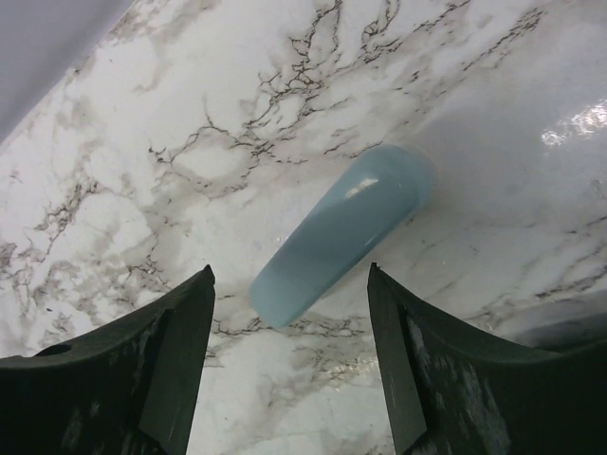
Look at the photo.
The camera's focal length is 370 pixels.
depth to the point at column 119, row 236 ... 27.3 cm
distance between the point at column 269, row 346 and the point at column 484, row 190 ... 15.1 cm
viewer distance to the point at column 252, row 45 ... 19.4 cm
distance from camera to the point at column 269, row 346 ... 23.0 cm
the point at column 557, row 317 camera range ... 15.7 cm
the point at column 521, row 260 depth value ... 15.9 cm
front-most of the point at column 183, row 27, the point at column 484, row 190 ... the point at column 484, row 190
